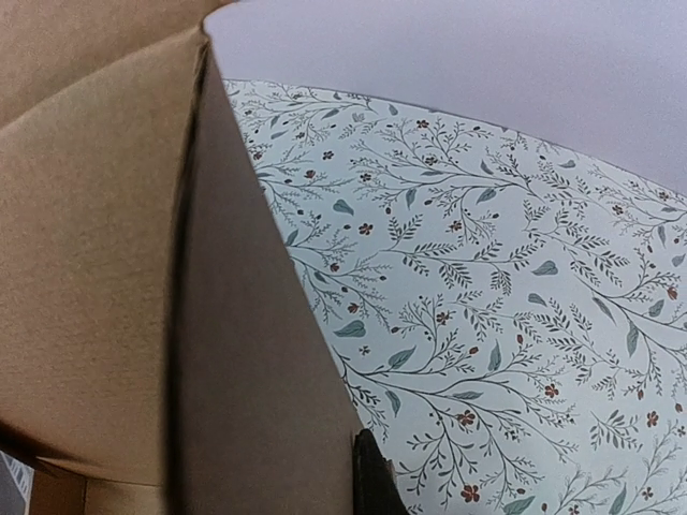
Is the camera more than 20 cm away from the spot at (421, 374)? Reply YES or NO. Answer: YES
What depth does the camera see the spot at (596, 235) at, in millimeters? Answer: 367 mm
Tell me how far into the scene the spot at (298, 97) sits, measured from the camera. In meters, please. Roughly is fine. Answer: 0.60 m
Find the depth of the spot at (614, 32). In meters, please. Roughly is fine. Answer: 0.26 m
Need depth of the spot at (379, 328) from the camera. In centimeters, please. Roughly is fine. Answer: 38 cm
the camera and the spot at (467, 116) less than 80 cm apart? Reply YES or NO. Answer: YES
